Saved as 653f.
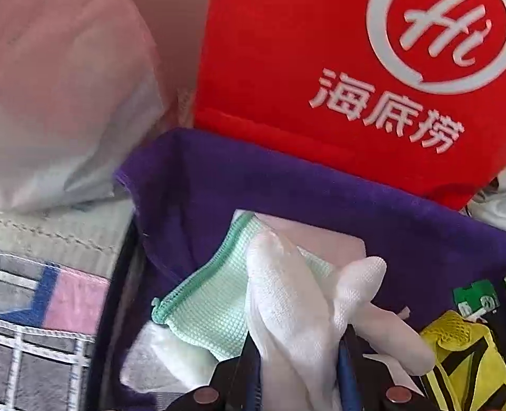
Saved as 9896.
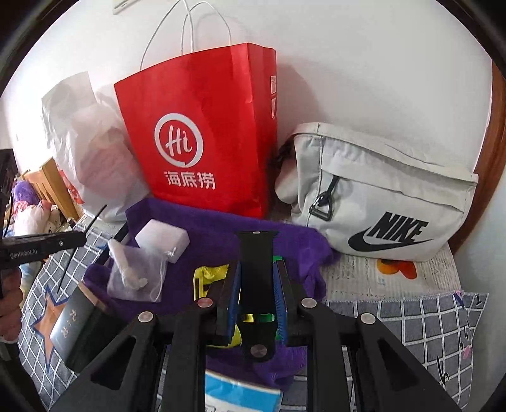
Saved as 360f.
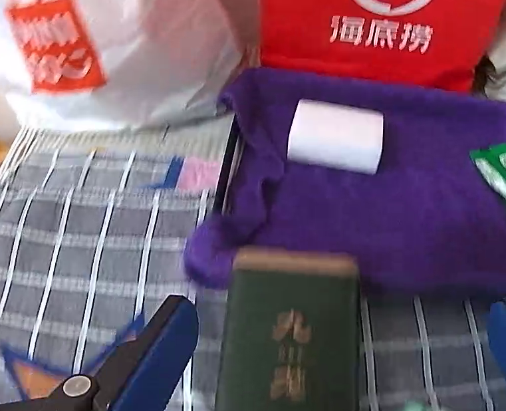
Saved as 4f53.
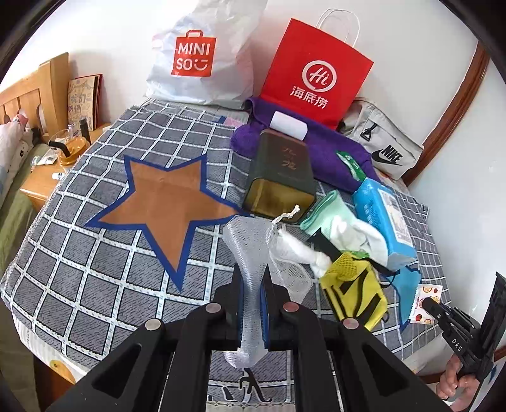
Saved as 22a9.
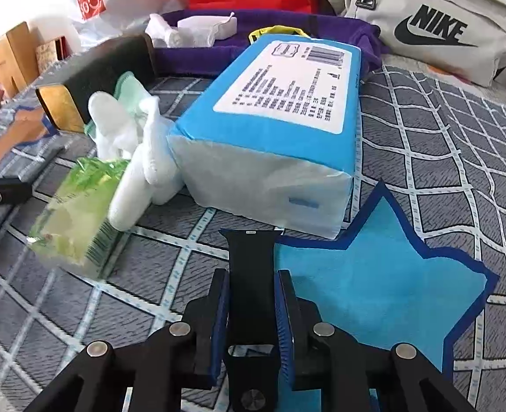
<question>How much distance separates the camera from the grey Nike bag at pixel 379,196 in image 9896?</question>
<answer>~20.9cm</answer>
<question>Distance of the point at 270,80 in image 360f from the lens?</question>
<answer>~38.8cm</answer>
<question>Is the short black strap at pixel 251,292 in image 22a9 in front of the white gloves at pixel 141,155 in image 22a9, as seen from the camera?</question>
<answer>yes</answer>
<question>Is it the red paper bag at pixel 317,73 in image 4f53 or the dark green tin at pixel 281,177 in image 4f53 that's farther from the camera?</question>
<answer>the red paper bag</answer>
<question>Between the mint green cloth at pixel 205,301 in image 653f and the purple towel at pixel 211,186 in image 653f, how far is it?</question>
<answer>~9.2cm</answer>
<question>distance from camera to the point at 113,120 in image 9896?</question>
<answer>~30.8cm</answer>
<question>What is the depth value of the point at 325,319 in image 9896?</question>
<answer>~6.4cm</answer>
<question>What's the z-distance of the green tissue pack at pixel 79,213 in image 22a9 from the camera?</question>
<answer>~13.1cm</answer>
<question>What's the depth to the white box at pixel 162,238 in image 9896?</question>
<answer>~27.8cm</answer>
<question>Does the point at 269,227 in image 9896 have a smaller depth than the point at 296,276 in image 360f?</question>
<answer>no</answer>
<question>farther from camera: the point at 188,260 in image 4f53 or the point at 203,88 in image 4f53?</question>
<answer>the point at 203,88 in image 4f53</answer>
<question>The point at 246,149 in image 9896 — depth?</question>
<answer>~23.4cm</answer>
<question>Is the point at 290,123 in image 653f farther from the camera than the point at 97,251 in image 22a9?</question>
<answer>yes</answer>
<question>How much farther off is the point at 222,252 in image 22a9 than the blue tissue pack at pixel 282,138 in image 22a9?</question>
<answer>~2.7cm</answer>
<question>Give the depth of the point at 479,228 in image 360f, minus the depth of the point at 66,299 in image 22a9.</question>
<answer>19.2cm</answer>
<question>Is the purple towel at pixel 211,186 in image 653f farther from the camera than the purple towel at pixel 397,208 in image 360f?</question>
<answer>no</answer>
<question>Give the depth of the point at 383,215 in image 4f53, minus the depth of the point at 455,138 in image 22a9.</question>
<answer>7.3cm</answer>
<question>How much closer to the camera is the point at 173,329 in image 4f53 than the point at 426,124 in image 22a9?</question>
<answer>14.6cm</answer>
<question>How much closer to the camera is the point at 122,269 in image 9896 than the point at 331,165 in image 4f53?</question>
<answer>16.5cm</answer>
